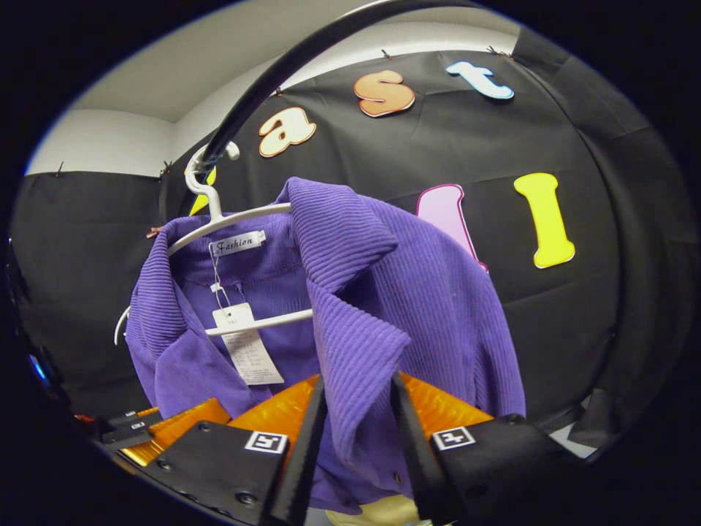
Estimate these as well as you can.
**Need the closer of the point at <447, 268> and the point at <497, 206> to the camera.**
point at <447, 268>

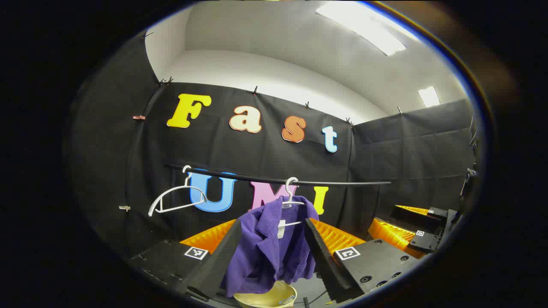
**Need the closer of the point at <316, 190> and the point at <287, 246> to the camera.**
point at <287, 246>

